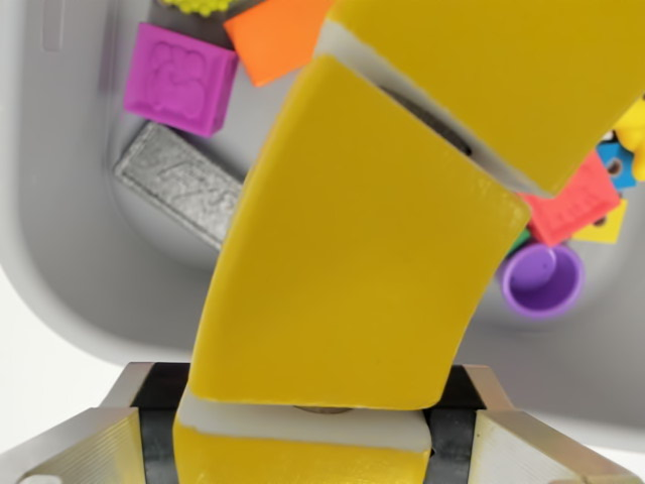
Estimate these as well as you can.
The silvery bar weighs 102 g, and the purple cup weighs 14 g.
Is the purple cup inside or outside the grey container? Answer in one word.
Inside

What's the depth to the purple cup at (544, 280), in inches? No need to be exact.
Approximately 16 inches

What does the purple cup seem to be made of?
Smooth plastic

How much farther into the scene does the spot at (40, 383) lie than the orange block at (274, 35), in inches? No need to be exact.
Approximately 4 inches

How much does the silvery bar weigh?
The silvery bar weighs 102 g.

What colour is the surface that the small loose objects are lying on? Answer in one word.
Grey

